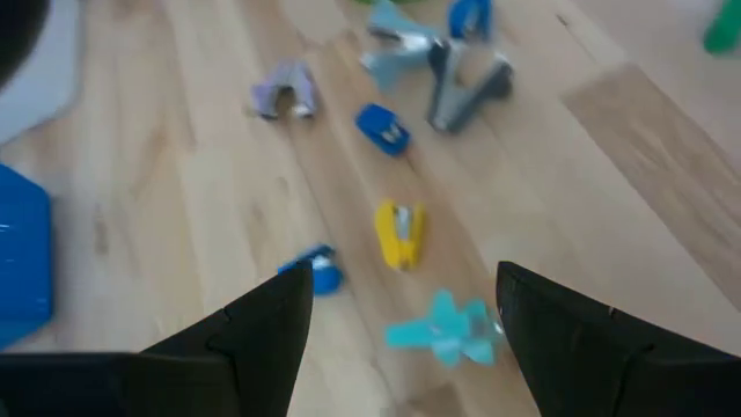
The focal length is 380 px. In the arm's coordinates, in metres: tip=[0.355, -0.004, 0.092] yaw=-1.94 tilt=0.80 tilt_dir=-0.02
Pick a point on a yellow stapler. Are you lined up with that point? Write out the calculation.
Yellow stapler: pixel (401, 233)
Where the gripper would land if lowered straight down: (446, 308)
Error right in the image ≈ -0.025 m
Error up in the image ≈ 0.046 m
Image right, in the arm's axes = (cos(yaw), sin(yaw)) = (cos(-1.94), sin(-1.94)) = (-0.361, -0.933)
Image up, in the arm's axes = (-sin(yaw), cos(yaw)) = (0.933, -0.361)
Move = error right * image right + error up * image up = -0.025 * (-0.361, -0.933) + 0.046 * (0.933, -0.361) = (0.052, 0.007) m
New position = tip + move = (0.355, -0.004) + (0.052, 0.007) = (0.407, 0.003) m
Length of the move = sqrt(0.052^2 + 0.007^2) = 0.052 m
Lined up (within 0.02 m)? 0.052 >= 0.02, so no
